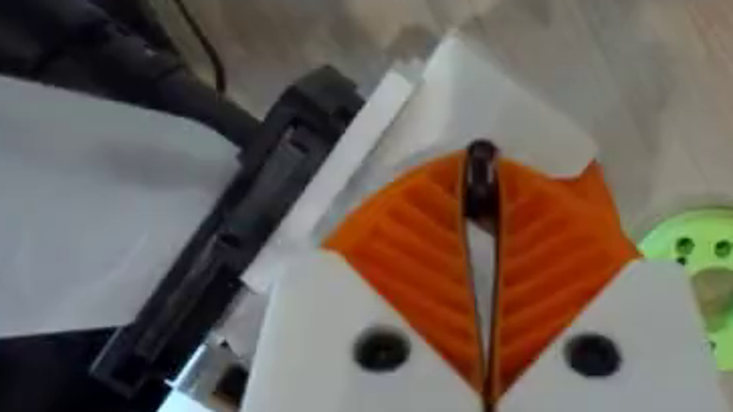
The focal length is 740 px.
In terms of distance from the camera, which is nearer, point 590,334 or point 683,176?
point 590,334

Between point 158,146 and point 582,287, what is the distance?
0.111 m

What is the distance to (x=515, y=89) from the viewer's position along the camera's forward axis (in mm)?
195

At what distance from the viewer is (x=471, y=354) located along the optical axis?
122mm

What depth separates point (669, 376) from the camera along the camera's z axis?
11.0 cm

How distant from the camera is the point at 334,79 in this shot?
0.749 feet

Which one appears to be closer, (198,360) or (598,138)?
(198,360)

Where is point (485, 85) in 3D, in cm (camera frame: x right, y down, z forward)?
(3.2, -3.2, 19.6)

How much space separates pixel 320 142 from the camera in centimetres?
20.2

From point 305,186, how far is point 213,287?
0.044 meters

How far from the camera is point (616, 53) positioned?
353mm

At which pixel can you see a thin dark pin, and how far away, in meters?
(479, 184), 0.167 meters

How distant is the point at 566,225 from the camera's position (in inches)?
5.79

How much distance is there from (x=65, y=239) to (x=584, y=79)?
264 mm

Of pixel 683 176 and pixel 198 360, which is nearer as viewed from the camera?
pixel 198 360

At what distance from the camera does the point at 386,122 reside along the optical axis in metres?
0.192

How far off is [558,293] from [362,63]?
0.883ft

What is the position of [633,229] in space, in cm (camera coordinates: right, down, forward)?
(14.2, 1.3, 38.2)
